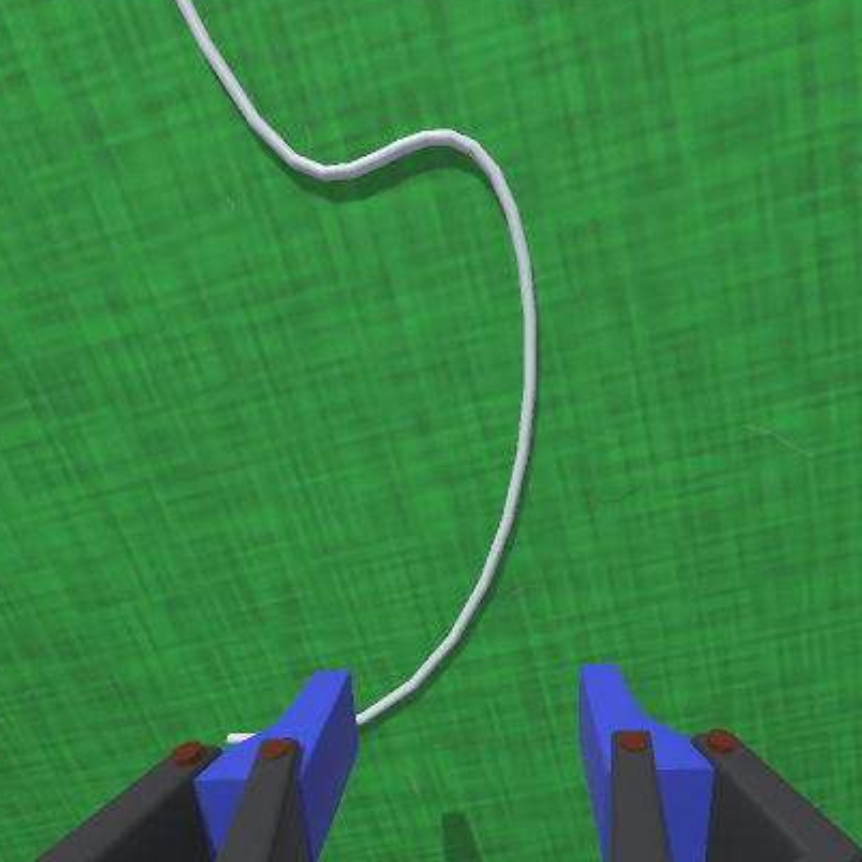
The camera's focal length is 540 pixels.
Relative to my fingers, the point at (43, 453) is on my left.
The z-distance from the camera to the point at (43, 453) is 0.150 metres.
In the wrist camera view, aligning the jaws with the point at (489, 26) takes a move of 0.005 metres right and 0.148 metres up.
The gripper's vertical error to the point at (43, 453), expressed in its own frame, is 0.050 metres up.
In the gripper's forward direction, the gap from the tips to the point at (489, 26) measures 0.042 metres.
